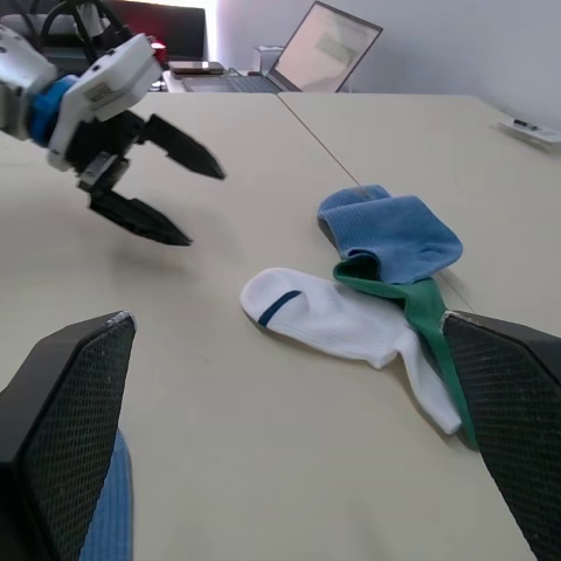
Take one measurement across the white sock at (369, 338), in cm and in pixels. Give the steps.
Real size ≈ 14.9 cm
Opposite edges: (259, 275), (442, 381)
Size in pixels = √((442 − 259)² + (381 − 275)²) = 211 px
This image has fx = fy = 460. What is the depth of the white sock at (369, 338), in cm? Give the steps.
Distance = focal length × real size ÷ size in pixels = 460 × 14.9 ÷ 211 = 32.5 cm
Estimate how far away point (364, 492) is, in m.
0.238
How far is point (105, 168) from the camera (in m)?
0.326
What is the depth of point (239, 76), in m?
1.208
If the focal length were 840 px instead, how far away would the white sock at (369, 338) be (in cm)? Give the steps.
Distance = focal length × real size ÷ size in pixels = 840 × 14.9 ÷ 211 = 59.3 cm
